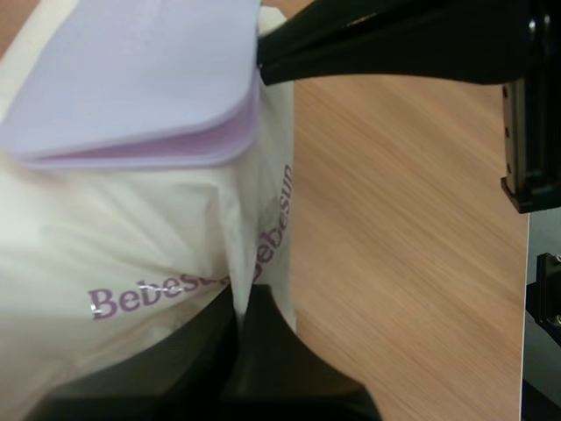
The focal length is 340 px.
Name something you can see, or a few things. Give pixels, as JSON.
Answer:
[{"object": "lid", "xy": [132, 71]}]

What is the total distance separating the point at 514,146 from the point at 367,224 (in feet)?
0.409

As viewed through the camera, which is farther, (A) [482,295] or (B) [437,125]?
(B) [437,125]

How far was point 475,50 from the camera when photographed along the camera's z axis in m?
0.086

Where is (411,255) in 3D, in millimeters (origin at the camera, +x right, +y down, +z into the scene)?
(84, 31, 229)

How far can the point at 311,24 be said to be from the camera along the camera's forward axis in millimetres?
96

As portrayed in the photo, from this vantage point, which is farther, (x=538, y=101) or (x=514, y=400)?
(x=514, y=400)

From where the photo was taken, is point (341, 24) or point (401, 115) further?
point (401, 115)

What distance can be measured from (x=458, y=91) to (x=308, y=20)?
0.385 metres

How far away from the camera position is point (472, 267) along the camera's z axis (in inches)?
9.76

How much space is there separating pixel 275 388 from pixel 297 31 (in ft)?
0.302

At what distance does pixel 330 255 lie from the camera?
20.1cm

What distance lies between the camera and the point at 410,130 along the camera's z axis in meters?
0.316

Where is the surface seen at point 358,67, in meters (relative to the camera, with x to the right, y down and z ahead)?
(0.022, -0.043, 0.102)

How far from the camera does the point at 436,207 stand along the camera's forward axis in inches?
10.57

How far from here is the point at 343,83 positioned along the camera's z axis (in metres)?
0.310

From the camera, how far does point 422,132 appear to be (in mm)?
323

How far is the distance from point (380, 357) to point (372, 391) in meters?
0.019
